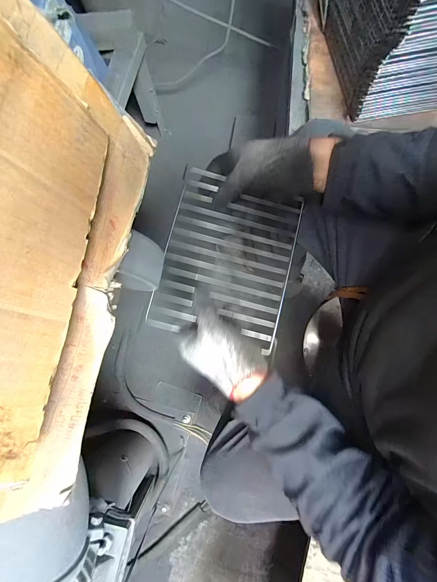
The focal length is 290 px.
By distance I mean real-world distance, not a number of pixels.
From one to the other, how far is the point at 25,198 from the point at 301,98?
1.977 feet

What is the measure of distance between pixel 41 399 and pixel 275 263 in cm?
33.2

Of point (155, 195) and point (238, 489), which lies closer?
point (238, 489)

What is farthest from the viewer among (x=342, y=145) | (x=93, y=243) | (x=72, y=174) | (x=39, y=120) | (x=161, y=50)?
(x=161, y=50)

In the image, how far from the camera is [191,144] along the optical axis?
1124 mm

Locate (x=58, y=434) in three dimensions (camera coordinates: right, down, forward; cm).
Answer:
(-13.7, 12.3, 24.6)

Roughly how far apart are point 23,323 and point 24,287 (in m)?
0.023

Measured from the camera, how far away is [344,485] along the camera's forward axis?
297mm

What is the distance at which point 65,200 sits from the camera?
0.217m

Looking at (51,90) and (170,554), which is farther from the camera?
(170,554)

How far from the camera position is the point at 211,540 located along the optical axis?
0.848 m

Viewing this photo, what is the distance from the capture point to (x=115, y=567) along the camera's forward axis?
401mm

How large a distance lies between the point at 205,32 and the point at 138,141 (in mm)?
1110

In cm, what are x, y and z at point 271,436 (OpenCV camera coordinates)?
(5.9, 16.2, 31.9)

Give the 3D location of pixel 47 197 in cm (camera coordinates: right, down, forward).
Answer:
(-12.1, -6.7, 20.4)

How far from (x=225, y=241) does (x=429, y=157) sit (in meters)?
0.270

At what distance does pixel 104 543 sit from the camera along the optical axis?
1.272ft

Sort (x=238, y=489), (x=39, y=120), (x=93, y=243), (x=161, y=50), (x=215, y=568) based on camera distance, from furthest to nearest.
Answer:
(x=161, y=50) → (x=215, y=568) → (x=238, y=489) → (x=93, y=243) → (x=39, y=120)

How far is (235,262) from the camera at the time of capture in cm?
42.9

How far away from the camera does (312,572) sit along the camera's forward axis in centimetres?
39.8

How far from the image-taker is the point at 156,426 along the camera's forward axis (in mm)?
866

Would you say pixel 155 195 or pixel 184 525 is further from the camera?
pixel 155 195

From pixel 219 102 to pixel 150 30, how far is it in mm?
462
